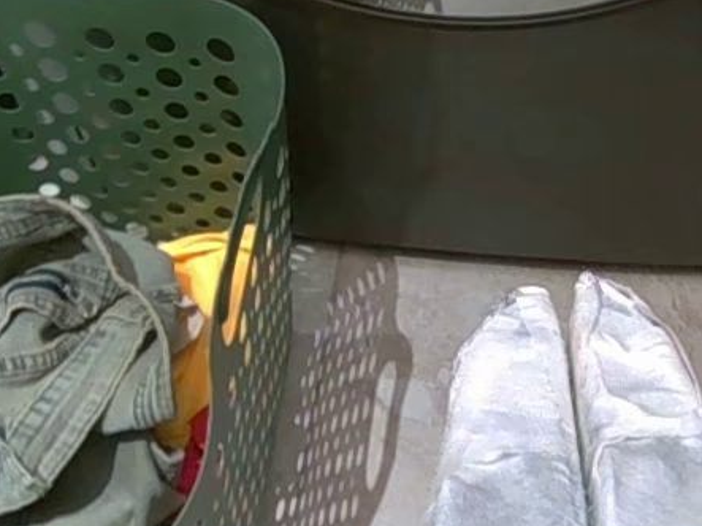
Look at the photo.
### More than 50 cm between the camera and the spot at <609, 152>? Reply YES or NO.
YES

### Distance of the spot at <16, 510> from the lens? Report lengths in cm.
Roughly 70.2 cm.

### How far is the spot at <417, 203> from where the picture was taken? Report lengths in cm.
Roughly 81.9 cm.

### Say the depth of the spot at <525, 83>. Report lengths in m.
Approximately 0.678 m.

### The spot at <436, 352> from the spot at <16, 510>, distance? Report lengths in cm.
I get 36.2 cm.

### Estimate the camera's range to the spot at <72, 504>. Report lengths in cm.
Around 71.4 cm.

